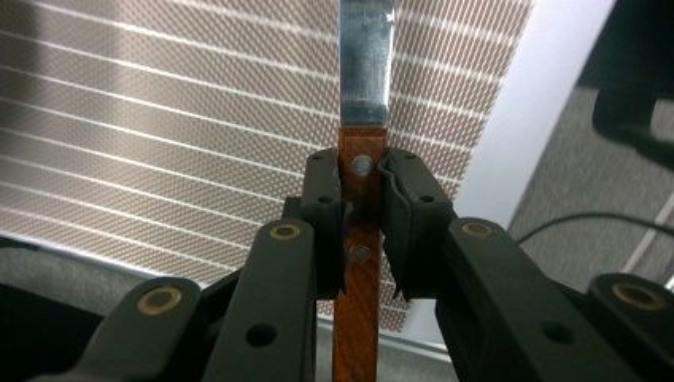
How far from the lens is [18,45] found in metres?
0.134

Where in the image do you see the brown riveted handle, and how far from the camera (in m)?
(361, 237), 0.103 m

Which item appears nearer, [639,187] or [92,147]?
[92,147]

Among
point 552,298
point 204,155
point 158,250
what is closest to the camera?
point 552,298

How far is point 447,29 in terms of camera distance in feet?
0.389

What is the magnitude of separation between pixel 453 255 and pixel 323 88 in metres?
0.083

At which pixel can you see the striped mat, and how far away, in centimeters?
(159, 120), 14.1 centimeters

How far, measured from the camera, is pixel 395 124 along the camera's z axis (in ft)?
0.436

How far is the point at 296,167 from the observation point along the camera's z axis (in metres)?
0.144

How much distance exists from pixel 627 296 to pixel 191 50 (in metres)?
0.145

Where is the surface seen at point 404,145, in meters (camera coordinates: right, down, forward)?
(0.026, -0.018, 0.136)

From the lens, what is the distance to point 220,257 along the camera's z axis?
165mm

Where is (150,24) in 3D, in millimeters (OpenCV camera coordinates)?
(-69, -62, 127)

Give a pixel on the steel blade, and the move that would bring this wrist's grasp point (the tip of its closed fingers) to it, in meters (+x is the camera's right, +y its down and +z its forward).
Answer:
[366,54], offset (-0.002, -0.039, -0.019)

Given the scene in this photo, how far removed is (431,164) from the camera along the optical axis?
0.138m

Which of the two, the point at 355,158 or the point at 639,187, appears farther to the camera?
the point at 639,187

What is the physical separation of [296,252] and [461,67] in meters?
0.094

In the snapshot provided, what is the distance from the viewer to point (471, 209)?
14.3cm

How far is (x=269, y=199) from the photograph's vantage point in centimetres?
15.0

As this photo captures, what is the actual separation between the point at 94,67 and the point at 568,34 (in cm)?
17.5
